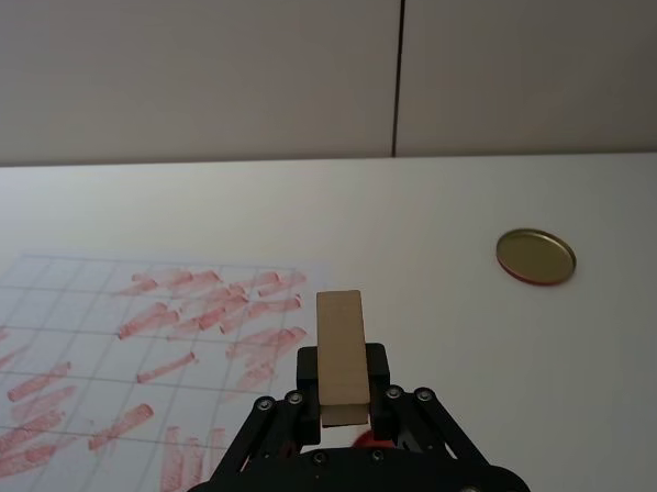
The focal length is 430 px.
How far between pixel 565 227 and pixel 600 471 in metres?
0.219

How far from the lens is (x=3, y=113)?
1.563 feet

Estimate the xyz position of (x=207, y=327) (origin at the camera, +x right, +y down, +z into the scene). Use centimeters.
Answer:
(-9.5, 6.4, 33.9)

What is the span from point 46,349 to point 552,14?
1.684 ft

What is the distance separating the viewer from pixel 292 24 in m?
0.402

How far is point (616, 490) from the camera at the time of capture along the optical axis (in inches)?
9.98

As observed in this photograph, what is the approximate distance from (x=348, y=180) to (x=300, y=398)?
33.4 cm

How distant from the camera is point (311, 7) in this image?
39.1 cm

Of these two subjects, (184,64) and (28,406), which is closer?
(28,406)

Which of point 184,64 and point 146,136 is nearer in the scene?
point 184,64

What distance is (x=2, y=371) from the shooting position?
31.8cm

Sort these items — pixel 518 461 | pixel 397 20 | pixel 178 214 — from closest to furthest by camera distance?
pixel 518 461 → pixel 397 20 → pixel 178 214

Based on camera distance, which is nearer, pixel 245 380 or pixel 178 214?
pixel 245 380

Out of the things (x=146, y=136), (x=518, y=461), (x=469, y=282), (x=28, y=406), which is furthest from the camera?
(x=146, y=136)

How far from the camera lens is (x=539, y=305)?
347mm

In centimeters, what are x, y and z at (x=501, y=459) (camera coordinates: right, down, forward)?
(10.8, 13.4, 26.8)

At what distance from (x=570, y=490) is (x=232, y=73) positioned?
44.2 centimetres

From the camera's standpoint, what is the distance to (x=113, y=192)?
458 mm

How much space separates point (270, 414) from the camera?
0.142 m

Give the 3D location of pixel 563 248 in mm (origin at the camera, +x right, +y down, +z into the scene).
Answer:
(208, 3, 380)

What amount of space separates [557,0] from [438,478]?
0.428 metres

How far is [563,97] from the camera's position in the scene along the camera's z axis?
44.5 cm

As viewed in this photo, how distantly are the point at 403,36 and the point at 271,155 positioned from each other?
0.632 feet
